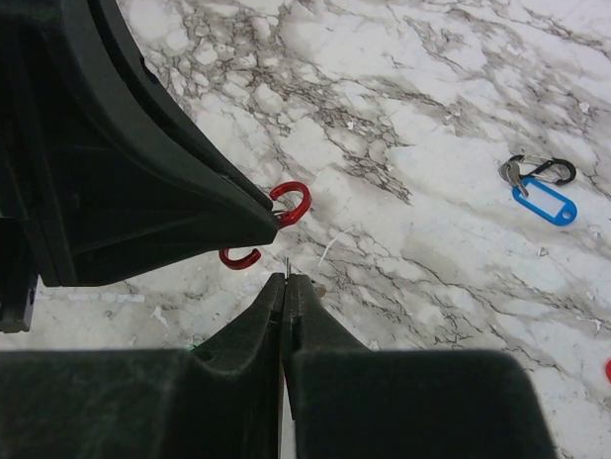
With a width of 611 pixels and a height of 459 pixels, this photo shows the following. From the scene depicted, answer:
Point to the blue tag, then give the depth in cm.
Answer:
[544,204], 29.7 cm

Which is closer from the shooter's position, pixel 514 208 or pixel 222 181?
pixel 222 181

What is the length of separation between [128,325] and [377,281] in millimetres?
186

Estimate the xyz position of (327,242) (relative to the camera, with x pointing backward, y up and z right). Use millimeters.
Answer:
(-300, -10, 17)

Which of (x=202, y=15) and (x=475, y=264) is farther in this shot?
(x=202, y=15)

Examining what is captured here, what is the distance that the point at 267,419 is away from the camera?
61mm

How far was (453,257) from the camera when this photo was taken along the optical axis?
0.944 ft

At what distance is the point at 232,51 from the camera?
1.304ft

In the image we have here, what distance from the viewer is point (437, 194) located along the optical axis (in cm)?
31.1

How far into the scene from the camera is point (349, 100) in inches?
14.13

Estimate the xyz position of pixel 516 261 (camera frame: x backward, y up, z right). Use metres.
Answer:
(-0.283, -0.024, 0.155)

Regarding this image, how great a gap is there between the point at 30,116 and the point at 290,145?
0.27 meters

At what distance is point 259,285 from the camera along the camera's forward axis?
0.29m

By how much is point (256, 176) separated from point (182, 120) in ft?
0.66

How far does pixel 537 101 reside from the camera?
344mm

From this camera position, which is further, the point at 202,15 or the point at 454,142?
the point at 202,15

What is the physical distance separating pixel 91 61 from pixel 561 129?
0.37m

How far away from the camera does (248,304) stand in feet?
0.93
